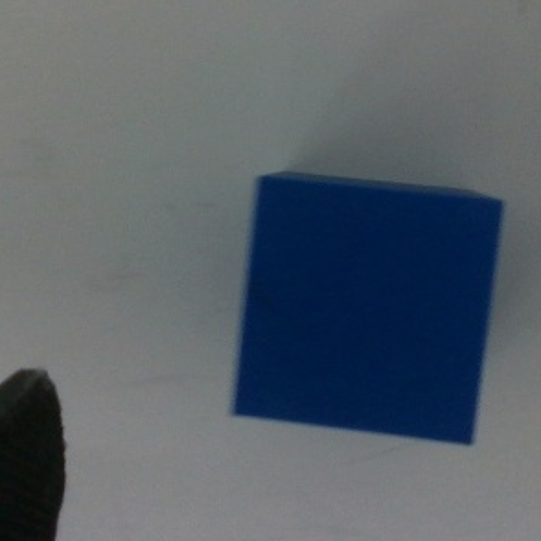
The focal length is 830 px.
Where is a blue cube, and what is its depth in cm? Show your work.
Position in the image: (368, 306)
Edge pixels: (351, 430), (382, 183)
Span in the image = sqrt((382 - 351)**2 + (430 - 183)**2) = 249 px
True span ~ 4.8 cm
Distance = focal length * true span / span in the image = 830 * 4.8 / 249 = 16.0 cm
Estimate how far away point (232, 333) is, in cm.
21.6
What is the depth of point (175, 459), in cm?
21.9
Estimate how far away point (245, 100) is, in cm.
21.2
